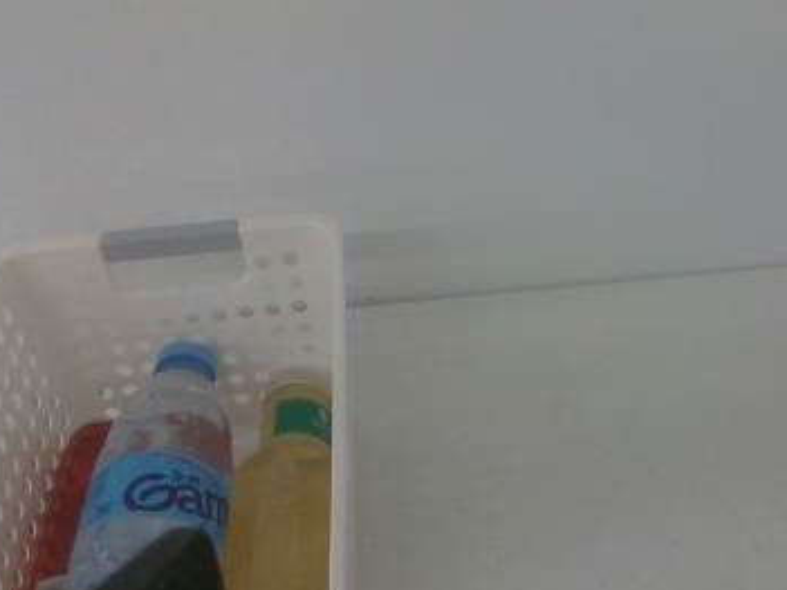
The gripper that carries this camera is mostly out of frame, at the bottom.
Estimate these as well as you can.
Prompt: Euclidean distance, fingertips → the yellowish bottle at pixel 276,530?
(1) 0.40 m (2) 0.07 m (3) 0.22 m (4) 0.12 m
Response: 1

